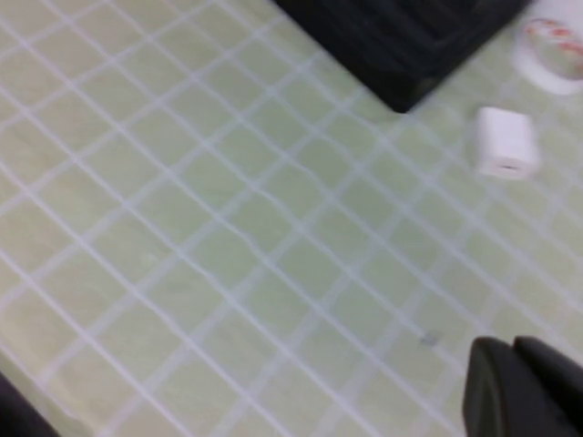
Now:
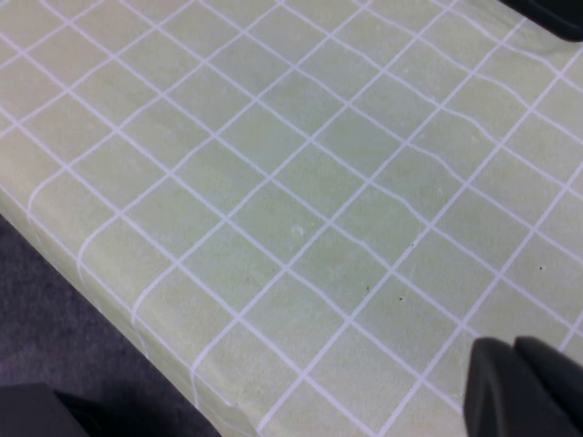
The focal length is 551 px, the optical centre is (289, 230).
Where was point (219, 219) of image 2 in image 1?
[74, 241]
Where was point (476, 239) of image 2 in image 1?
[302, 276]
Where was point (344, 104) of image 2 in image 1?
[202, 143]
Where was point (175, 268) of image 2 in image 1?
[27, 285]
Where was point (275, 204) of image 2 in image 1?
[130, 231]
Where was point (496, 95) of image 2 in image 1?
[331, 152]
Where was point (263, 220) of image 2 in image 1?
[117, 246]
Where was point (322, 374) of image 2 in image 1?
[159, 389]
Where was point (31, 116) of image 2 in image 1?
out of view
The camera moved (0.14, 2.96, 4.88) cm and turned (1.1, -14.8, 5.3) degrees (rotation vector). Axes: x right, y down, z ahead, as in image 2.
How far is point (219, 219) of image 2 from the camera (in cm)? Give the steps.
Match in image 1: (74, 241)
Lens distortion: small
With the camera's turn undone = (74, 241) rotated by (-1.1, 14.8, -5.3) degrees = (228, 263)
Parallax in y = 263 - 219 = 44 px
Pixels from centre = 263 - 230 = 33 px
Depth = (focal length * move down - pixels from centre * move ahead) / parallax = (551 * 2.96 - 33 * 4.88) / 44 = (1630.96 - 161.04) / 44 = 1469.92 / 44 = 33.4 cm
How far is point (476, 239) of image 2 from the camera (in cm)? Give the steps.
Match in image 1: (302, 276)
Lens distortion: small
With the camera's turn undone = (302, 276) rotated by (-1.1, 14.8, -5.3) degrees = (454, 281)
Parallax in y = 281 - 239 = 42 px
Pixels from centre = 281 - 230 = 51 px
Depth = (focal length * move down - pixels from centre * move ahead) / parallax = (551 * 2.96 - 51 * 4.88) / 42 = (1630.96 - 248.88) / 42 = 1382.08 / 42 = 32.9 cm
